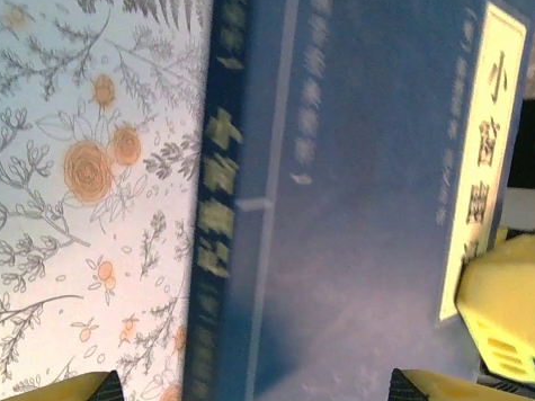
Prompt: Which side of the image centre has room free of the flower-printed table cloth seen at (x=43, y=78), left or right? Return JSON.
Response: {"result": "right"}

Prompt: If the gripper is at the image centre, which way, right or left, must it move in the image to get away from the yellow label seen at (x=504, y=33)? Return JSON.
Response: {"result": "left"}

